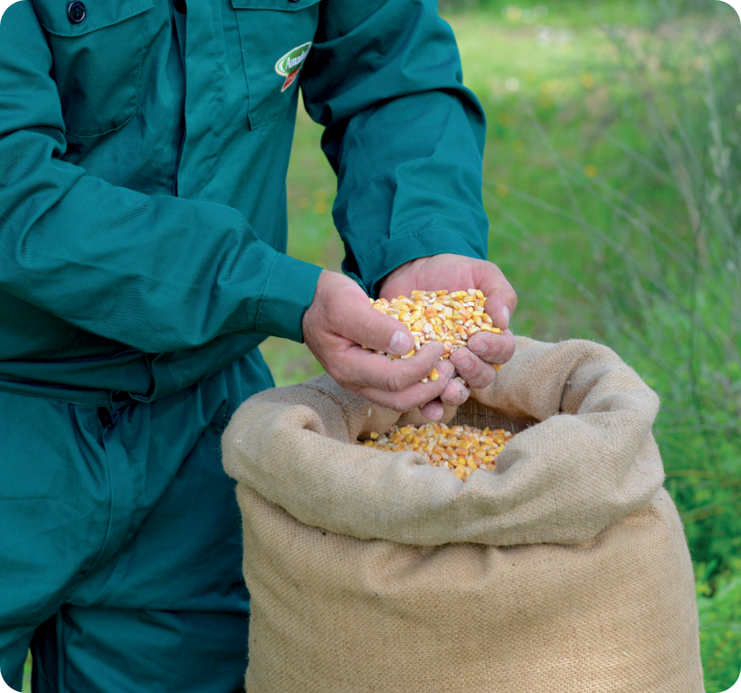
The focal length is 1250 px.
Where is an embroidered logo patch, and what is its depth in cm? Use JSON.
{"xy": [292, 64], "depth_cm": 141.9}
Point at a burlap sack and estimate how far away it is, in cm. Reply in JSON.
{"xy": [470, 543], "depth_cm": 116.0}
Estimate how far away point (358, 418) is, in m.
1.36
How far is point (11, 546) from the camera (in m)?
1.32
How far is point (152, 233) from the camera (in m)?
1.23
